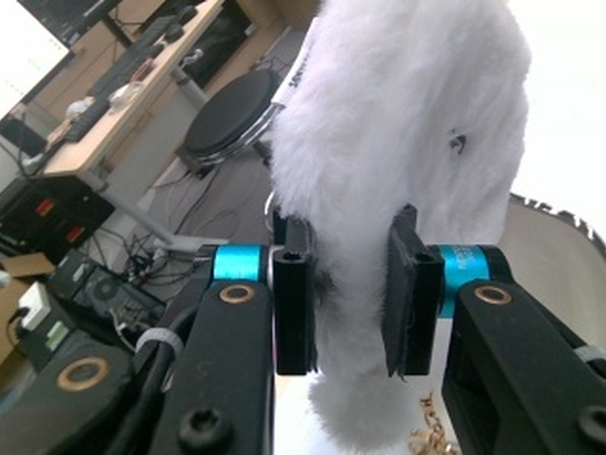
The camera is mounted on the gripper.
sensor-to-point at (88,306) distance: 1.39 m.
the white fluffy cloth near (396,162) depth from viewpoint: 0.10 m.
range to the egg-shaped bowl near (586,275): 0.19 m.
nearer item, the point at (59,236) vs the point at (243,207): The point at (243,207).
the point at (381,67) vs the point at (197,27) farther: The point at (197,27).
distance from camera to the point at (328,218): 0.10 m.
